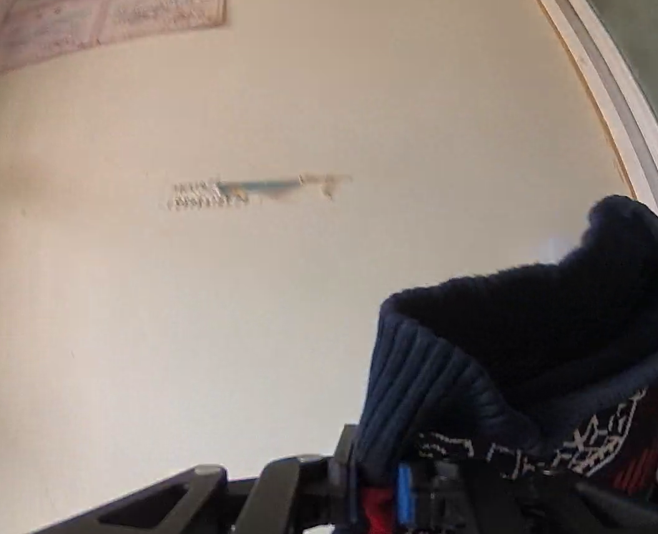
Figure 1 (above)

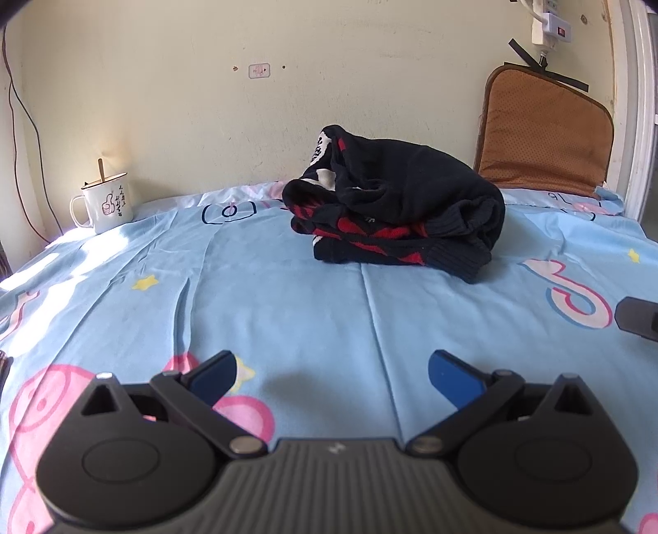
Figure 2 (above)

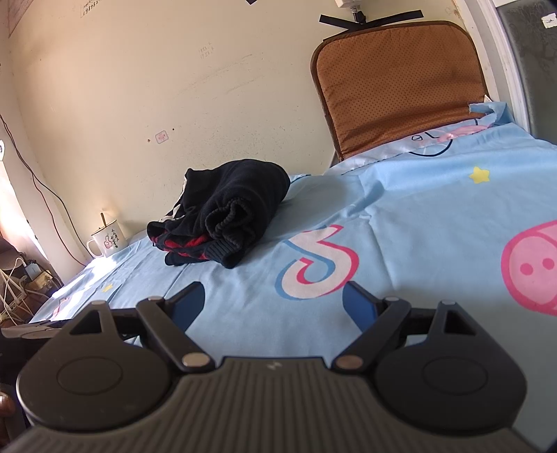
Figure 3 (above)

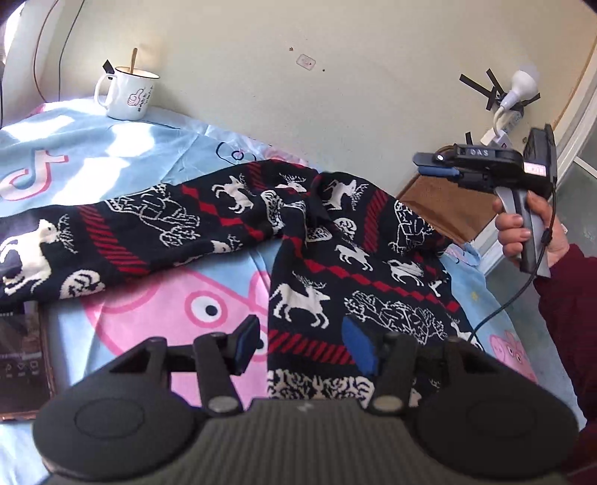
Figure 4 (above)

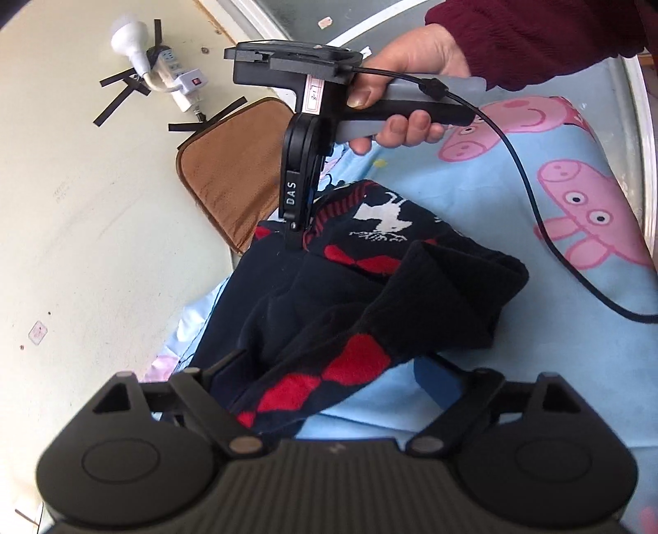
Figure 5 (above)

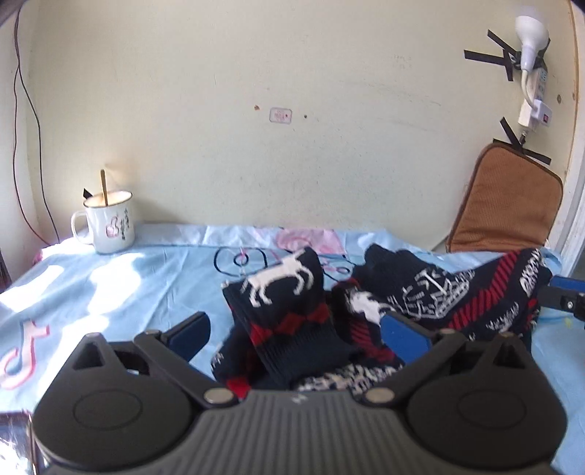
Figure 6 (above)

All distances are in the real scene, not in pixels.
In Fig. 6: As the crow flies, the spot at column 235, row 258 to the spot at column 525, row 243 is 65.0 cm.
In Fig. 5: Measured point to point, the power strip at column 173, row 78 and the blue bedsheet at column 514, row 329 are 64.8 cm apart.
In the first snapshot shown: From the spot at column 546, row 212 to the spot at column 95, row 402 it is 74.3 cm.
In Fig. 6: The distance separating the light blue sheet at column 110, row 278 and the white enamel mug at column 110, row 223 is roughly 10.0 cm.
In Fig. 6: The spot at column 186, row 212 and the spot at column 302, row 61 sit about 31.9 cm from each other.
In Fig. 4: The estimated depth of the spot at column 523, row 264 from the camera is 25.0 cm.
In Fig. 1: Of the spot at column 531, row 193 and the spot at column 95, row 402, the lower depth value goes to the spot at column 95, row 402.
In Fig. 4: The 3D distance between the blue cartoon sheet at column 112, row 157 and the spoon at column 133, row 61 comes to 26.7 cm.
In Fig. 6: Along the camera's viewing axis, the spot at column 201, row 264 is 36.6 cm out.
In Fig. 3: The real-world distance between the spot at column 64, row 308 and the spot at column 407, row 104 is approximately 79.5 cm.
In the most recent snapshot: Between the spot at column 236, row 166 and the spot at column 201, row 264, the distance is 16.8 cm.
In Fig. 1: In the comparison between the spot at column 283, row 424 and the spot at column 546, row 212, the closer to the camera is the spot at column 283, row 424.
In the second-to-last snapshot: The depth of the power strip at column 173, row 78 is 42.9 cm.
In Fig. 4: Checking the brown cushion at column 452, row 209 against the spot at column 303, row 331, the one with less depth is the spot at column 303, row 331.
